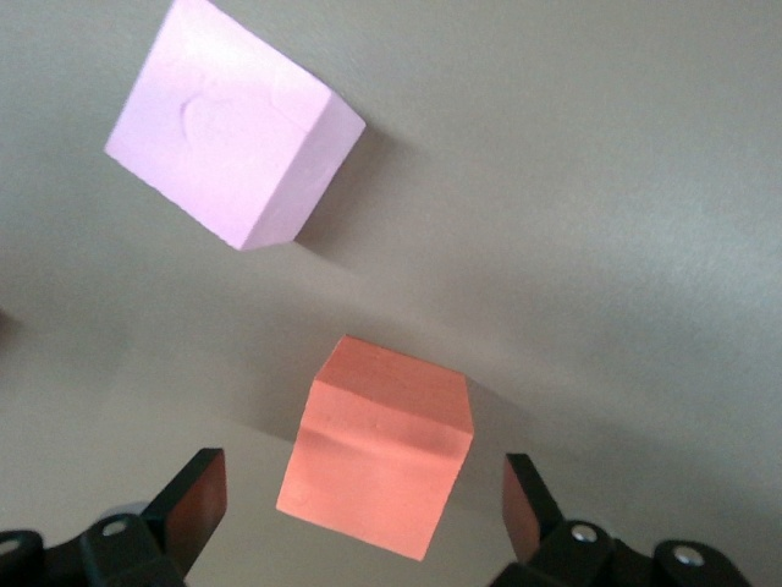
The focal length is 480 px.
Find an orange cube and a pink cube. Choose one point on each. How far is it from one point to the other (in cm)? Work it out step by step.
Orange cube: at (380, 446), depth ≈ 17.6 cm
Pink cube: at (233, 124), depth ≈ 15.8 cm
Gap across the image ≈ 12.3 cm
Depth gap = 17.6 − 15.8 = 1.8 cm
Total distance = √(gap across the image² + depth gap²) = √(12.3² + 1.8²) = 12.4 cm
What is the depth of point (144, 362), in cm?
24.6
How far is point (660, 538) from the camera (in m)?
0.237
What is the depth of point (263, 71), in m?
0.153
